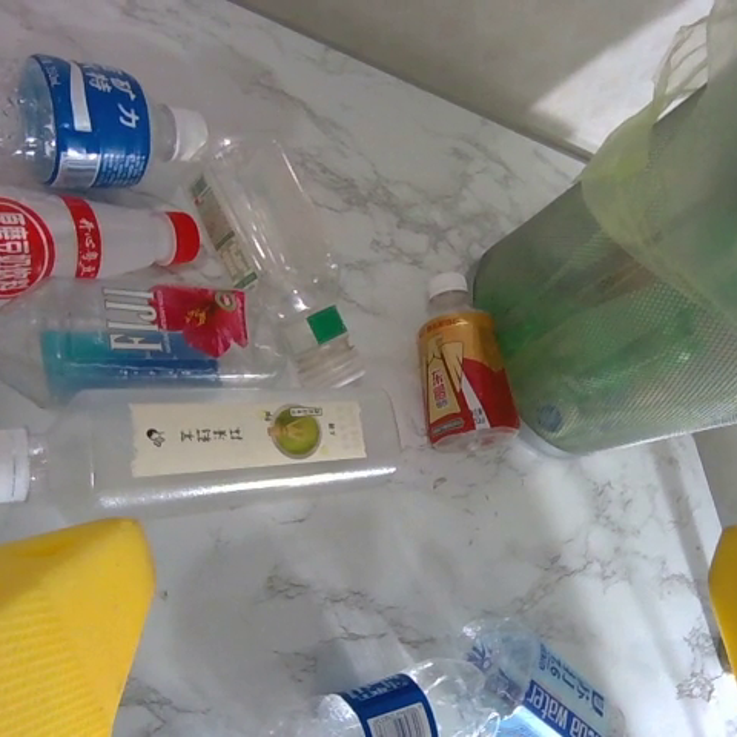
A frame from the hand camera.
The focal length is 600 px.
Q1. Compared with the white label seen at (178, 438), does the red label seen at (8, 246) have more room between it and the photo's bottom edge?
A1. yes

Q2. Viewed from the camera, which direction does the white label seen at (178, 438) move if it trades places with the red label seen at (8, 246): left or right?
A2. left

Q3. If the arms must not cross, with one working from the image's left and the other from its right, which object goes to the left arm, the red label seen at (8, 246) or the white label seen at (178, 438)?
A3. the red label

